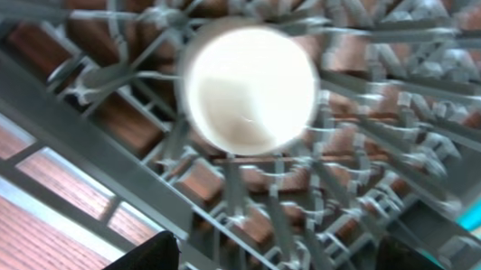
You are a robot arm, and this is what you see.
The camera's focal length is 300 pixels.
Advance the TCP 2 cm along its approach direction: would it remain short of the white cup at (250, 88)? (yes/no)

Yes.

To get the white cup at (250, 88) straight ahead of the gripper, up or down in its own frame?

Up.

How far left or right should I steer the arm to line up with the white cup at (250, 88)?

1.1 cm left.

